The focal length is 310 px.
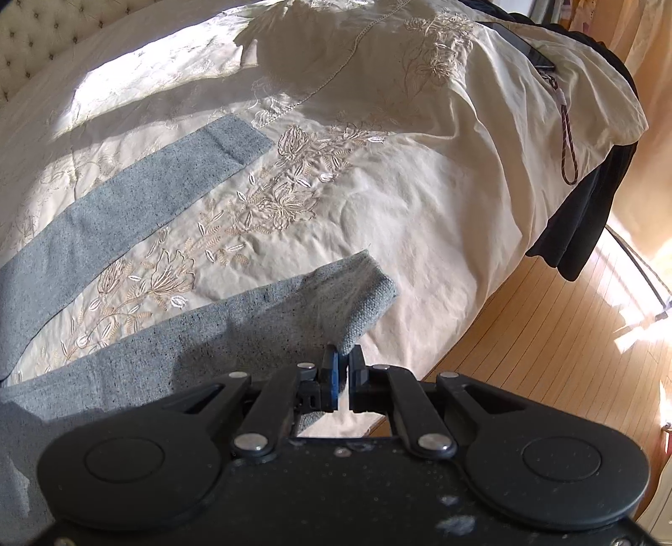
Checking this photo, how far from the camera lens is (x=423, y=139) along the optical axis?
323mm

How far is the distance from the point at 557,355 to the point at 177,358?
3.414ft

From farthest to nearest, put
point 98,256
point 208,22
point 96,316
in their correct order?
point 208,22, point 98,256, point 96,316

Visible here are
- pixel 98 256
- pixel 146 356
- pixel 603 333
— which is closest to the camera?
pixel 146 356

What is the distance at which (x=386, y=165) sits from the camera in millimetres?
315

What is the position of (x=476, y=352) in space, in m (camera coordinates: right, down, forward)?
(0.382, 0.220, 0.848)

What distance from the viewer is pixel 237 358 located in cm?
21.0

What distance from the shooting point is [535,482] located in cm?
3.9

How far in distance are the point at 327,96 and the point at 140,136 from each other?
300 mm

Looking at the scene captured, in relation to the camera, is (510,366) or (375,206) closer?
(375,206)

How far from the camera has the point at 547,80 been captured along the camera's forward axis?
321mm

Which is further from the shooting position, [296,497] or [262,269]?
[262,269]

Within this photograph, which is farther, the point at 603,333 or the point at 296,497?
the point at 603,333

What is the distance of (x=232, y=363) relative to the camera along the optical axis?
208mm

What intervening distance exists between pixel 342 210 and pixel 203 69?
0.483 m

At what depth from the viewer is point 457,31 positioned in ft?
0.965

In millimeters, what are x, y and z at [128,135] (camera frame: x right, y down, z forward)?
(-353, -231, 387)

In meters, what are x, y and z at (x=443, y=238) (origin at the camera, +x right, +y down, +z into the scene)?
(0.101, -0.040, 0.314)

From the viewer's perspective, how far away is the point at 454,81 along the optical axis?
0.299 m

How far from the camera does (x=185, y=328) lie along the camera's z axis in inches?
8.94

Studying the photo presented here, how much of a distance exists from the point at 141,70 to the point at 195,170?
1.835ft

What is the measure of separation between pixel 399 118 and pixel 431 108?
0.140ft

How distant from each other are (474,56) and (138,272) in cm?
45.7
